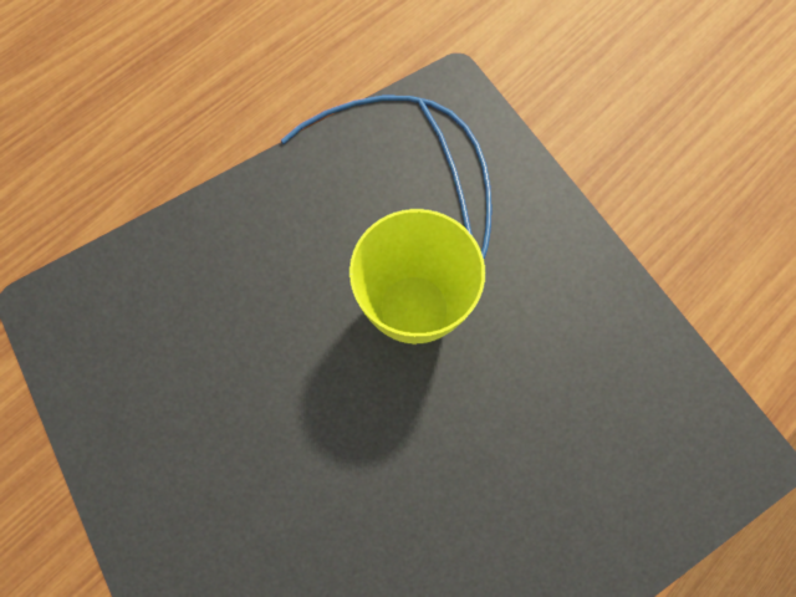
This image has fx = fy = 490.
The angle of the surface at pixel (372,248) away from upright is 6 degrees.
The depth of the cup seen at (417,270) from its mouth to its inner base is 0.069 m.
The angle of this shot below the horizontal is 73 degrees.
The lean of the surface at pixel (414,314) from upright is 90 degrees.
